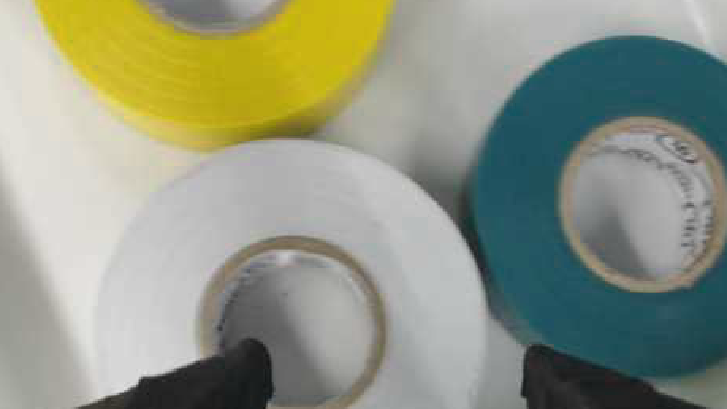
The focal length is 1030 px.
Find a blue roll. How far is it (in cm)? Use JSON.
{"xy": [654, 330], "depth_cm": 21.7}
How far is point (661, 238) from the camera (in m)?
0.226
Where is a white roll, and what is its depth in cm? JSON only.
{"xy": [274, 216], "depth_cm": 20.9}
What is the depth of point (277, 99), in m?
0.209
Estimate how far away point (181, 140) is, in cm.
21.7
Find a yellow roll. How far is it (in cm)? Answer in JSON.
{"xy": [200, 89], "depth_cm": 20.7}
